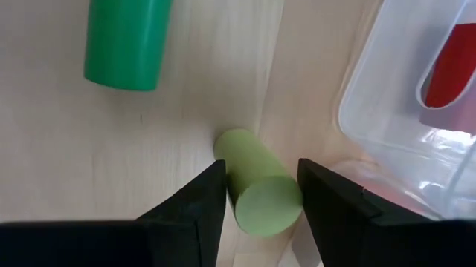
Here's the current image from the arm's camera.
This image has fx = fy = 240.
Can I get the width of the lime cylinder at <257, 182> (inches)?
Just about 0.9 inches.

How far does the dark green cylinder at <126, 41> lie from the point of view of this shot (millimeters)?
About 95 millimeters from the camera.

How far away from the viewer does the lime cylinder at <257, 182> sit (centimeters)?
9.1 centimeters.

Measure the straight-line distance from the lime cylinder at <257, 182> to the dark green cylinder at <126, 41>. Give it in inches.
About 2.9 inches apart.

